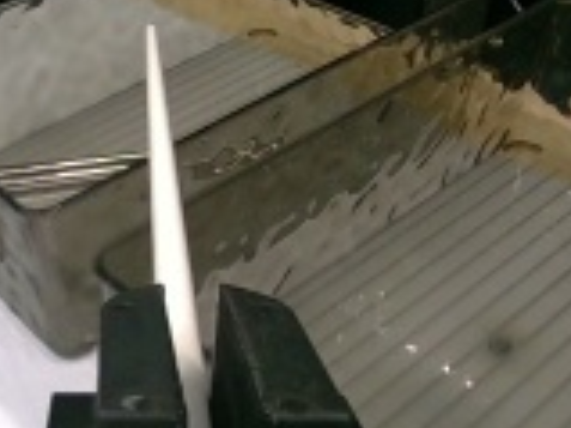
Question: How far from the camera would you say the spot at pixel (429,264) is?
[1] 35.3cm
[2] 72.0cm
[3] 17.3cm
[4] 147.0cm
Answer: 1

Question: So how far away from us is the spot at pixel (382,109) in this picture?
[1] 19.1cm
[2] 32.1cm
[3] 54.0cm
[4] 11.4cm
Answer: 2

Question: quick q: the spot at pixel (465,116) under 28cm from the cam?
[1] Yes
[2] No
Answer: 2

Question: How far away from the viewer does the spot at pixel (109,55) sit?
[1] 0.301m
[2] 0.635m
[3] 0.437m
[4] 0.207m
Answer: 3

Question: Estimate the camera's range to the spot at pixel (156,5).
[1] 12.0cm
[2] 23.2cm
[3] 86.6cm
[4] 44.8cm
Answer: 4

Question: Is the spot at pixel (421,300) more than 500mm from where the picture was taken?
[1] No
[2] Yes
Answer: 1

